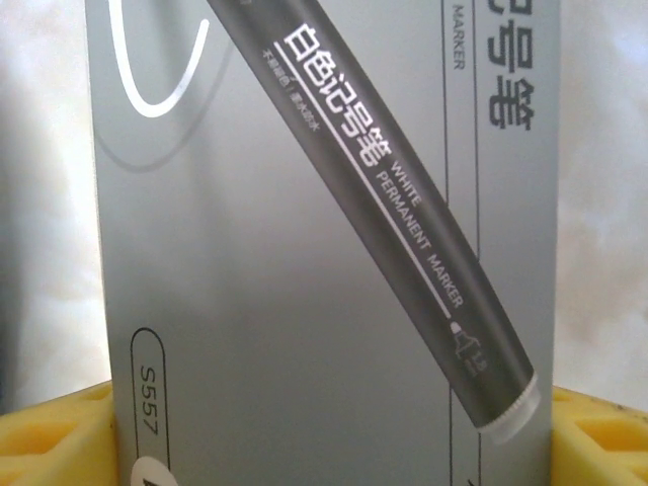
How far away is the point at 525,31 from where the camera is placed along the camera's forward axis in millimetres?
61

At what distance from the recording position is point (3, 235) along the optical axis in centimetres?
11.1

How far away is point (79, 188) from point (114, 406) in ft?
0.215

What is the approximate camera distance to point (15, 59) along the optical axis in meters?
0.108

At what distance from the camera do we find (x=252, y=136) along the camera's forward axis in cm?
6.4

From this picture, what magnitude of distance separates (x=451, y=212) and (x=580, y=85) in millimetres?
68

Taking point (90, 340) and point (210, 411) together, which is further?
point (90, 340)

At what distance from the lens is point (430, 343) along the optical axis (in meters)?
0.064

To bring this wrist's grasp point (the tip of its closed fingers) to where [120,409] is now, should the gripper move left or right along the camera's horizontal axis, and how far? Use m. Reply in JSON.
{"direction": "left", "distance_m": 0.037}

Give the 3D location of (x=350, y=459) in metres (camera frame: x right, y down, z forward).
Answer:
(0.004, 0.035, 0.066)

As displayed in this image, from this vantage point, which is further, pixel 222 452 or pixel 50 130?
pixel 50 130

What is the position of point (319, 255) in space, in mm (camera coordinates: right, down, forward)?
(-1, 1, 65)

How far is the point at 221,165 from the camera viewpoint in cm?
6.5

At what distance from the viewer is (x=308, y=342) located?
0.215ft

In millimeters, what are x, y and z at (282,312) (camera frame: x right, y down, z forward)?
(-7, 11, 66)

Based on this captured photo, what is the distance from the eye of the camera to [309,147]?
0.063 meters

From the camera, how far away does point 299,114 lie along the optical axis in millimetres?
63

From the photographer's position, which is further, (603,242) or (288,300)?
(603,242)

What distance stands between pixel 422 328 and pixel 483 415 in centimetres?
1.7

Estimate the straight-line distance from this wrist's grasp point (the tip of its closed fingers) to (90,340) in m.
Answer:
0.069

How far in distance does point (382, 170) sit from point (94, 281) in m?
0.090

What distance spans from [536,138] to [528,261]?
2.0 centimetres

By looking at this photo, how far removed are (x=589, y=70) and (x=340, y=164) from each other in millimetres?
80

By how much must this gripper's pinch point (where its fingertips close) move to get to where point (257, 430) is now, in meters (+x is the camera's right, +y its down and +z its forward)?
(-0.012, -0.004, -0.027)
